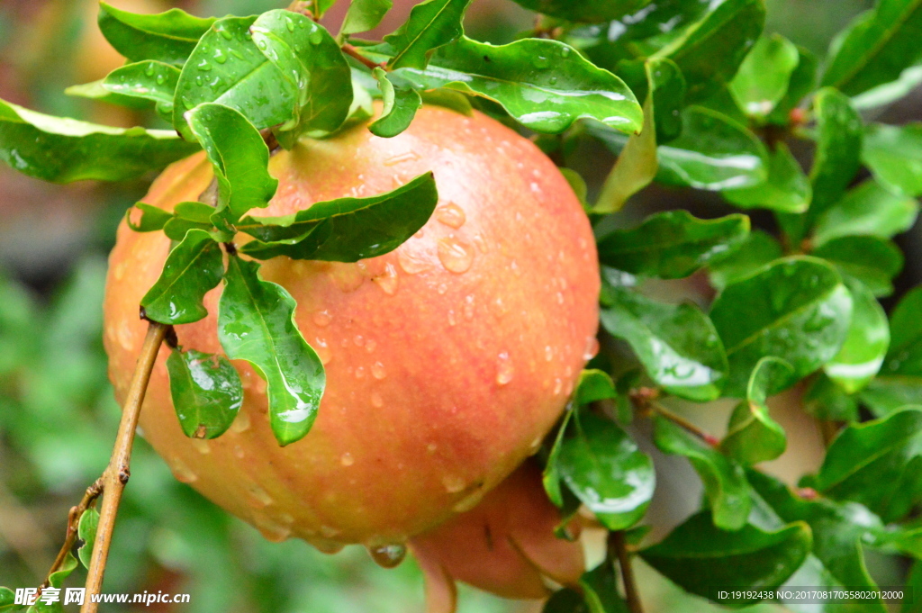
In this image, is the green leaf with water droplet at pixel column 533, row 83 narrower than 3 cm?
Yes
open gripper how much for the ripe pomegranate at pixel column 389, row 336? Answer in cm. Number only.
8.7
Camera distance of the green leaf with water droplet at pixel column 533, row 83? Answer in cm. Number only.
22.5
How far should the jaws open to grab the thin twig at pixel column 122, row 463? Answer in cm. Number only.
0.3
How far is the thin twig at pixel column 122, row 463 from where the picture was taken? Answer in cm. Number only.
20.6
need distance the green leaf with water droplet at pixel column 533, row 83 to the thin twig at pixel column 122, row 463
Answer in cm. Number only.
9.6
